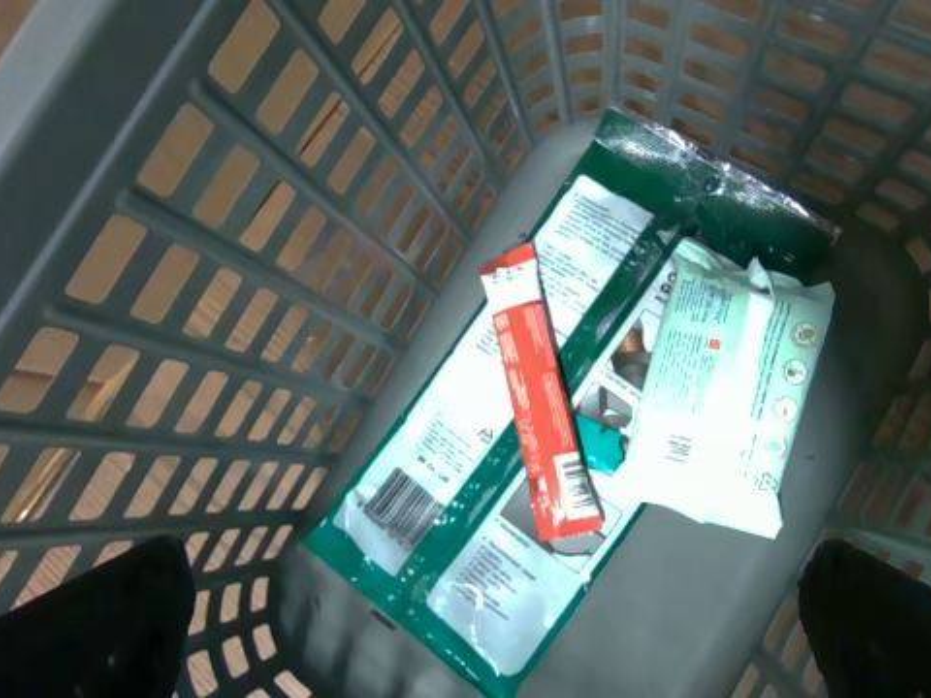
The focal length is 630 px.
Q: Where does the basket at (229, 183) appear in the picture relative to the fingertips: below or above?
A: The basket at (229, 183) appears above the fingertips in the picture.
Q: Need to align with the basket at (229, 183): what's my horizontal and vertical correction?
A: You point straight at the basket after moving 0.083 metres to the left and 0.032 metres up.
